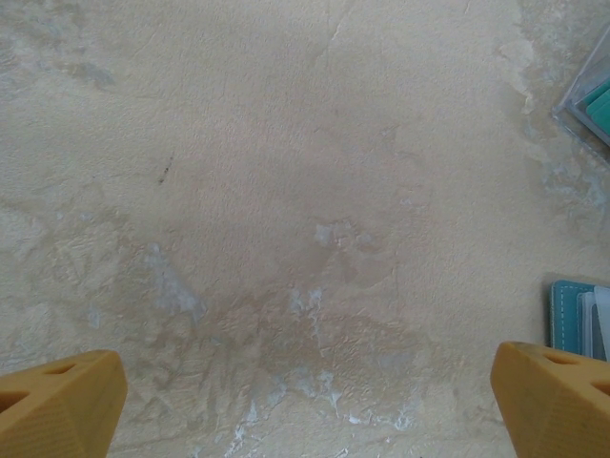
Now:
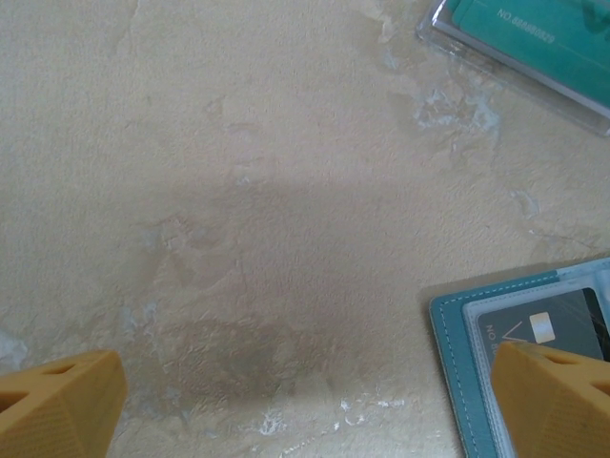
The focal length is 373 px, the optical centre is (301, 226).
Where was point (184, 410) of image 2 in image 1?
[334, 393]
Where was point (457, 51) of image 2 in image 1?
[581, 135]
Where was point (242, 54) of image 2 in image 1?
[415, 94]
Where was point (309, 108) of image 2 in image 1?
[463, 153]
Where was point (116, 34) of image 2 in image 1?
[316, 50]
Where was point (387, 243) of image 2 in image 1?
[512, 282]
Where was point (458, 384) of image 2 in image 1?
hidden
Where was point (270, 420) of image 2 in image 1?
[404, 417]
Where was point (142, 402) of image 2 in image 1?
[299, 378]
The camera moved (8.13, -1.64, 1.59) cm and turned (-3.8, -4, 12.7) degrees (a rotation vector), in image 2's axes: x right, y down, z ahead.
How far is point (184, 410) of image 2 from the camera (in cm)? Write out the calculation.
Match in image 1: (334, 393)
Lens distortion: small
With the camera's turn undone = (334, 393) rotated by (3.8, 4, -12.7) degrees = (392, 352)
Disparity in x = 392 - 184 = 208 px
Pixels from centre = 392 - 301 = 91 px
Depth = (focal length × move right - pixels from centre × move ahead) / disparity = (373 × 8.13 - 91 × 1.59) / 208 = (3032.49 - 144.69) / 208 = 2887.8 / 208 = 13.9 cm
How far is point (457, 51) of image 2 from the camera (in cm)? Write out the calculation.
Match in image 1: (581, 135)
Lens distortion: small
With the camera's turn undone = (581, 135) rotated by (3.8, 4, -12.7) degrees = (599, 35)
Disparity in x = 599 - 457 = 142 px
Pixels from centre = 599 - 301 = 298 px
Depth = (focal length × move right - pixels from centre × move ahead) / disparity = (373 × 8.13 - 298 × 1.59) / 142 = (3032.49 - 473.82) / 142 = 2558.67 / 142 = 18.0 cm
